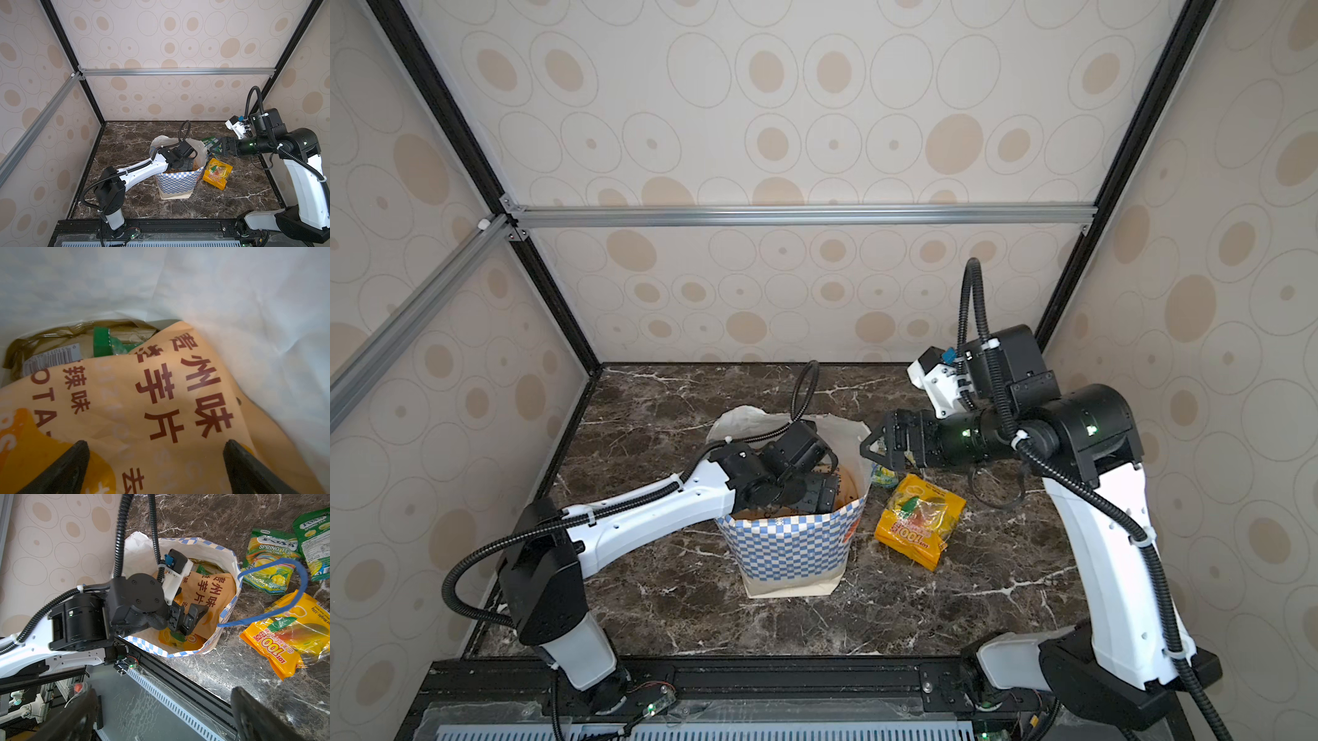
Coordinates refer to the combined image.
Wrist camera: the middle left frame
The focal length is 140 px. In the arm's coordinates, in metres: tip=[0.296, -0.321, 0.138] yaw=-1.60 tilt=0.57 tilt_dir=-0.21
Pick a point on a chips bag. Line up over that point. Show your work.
Chips bag: at (152, 396)
Where the gripper would land: (153, 445)
Error right in the picture ≈ -0.001 m
Error up in the picture ≈ 0.033 m
Picture right, in the arm's axes = (cos(yaw), sin(yaw)) = (cos(-1.60), sin(-1.60)) = (-0.029, -1.000)
Picture up, in the arm's axes = (-sin(yaw), cos(yaw)) = (1.000, -0.029)
Move = error right · picture right + error up · picture up = -0.001 · (-0.029, -1.000) + 0.033 · (1.000, -0.029) = (0.033, 0.000) m
Target = tip + move = (0.296, -0.321) + (0.033, 0.000) = (0.329, -0.321) m
Length of the move = √(0.033² + 0.000²) = 0.033 m
Already lined up (within 0.02 m)? 0.033 ≥ 0.02, so no
